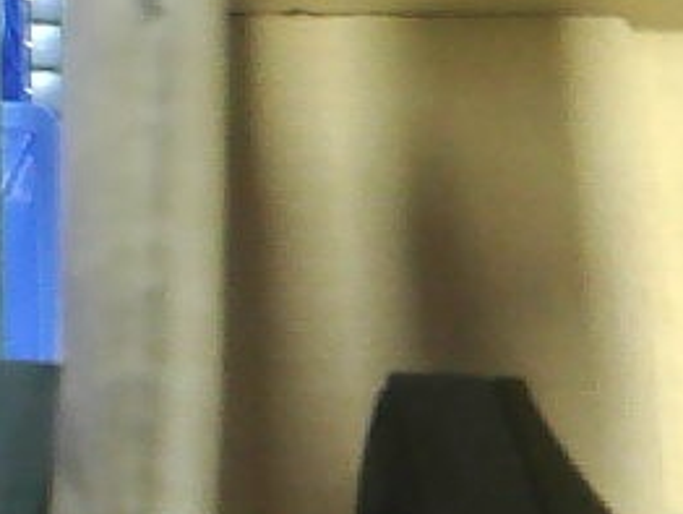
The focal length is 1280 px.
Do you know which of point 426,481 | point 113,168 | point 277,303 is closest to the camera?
point 113,168

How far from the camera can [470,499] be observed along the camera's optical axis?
0.10 m

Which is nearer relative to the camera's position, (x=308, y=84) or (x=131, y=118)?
(x=131, y=118)

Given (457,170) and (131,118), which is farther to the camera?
(457,170)

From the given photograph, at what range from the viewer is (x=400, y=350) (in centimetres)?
29.0

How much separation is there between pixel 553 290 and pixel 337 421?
0.06 metres

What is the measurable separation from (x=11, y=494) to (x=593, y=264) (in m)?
0.23

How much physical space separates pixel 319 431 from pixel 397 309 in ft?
0.12

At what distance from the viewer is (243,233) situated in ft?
0.94

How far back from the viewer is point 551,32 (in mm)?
320

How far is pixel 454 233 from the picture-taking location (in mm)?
303

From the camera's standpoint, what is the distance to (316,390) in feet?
0.92

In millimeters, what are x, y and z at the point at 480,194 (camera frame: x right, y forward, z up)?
(32, 307, 15)

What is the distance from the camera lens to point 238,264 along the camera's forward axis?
28.4 cm

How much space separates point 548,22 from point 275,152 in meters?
0.08

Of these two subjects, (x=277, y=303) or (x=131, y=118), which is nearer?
(x=131, y=118)

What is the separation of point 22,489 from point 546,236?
230 mm

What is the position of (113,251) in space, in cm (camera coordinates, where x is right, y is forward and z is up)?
(-1.3, 7.2, 0.0)

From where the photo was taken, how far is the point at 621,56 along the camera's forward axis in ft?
1.06

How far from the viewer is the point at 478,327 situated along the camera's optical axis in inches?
11.79

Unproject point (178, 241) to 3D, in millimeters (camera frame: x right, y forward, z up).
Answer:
(-9, 73, 1)

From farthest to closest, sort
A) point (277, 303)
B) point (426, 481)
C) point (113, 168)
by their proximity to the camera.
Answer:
point (277, 303) > point (426, 481) > point (113, 168)

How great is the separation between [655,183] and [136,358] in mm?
262
